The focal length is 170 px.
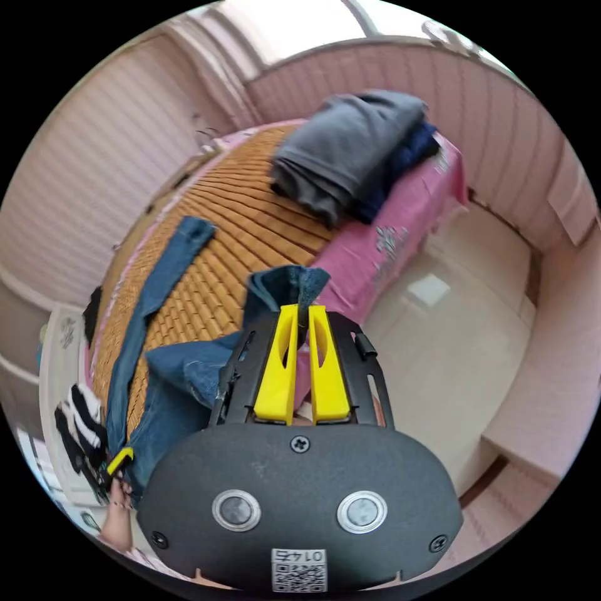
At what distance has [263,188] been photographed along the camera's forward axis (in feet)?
1.099

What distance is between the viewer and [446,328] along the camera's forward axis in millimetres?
552

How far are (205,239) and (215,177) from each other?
1.322ft

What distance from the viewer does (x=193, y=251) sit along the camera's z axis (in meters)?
0.345

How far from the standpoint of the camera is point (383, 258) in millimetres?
236

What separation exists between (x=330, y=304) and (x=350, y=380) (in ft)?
0.532

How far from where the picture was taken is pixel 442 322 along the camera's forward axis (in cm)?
56.5

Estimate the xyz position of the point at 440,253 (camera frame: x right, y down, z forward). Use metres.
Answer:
(0.653, -0.243, 0.641)

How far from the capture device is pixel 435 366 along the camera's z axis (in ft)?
1.737

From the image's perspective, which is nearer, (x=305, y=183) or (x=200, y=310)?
(x=305, y=183)

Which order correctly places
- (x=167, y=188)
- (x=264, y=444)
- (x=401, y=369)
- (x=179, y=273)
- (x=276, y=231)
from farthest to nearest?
(x=167, y=188) → (x=401, y=369) → (x=179, y=273) → (x=276, y=231) → (x=264, y=444)

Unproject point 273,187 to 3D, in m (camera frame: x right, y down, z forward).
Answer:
(-0.051, -0.232, 0.296)

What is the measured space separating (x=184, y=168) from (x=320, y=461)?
1.834m

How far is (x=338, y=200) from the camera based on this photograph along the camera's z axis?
7.42 inches

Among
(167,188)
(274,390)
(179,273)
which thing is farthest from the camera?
(167,188)

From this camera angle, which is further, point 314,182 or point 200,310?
point 200,310

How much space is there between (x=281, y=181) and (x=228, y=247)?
155mm

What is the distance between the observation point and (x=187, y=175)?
2.460ft

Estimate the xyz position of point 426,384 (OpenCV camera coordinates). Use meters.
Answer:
(0.476, 0.293, 0.524)

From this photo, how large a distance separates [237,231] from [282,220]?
0.099 meters

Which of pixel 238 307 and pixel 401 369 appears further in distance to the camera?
pixel 401 369

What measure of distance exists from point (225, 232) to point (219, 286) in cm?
13.1

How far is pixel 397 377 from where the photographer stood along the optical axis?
22.58 inches
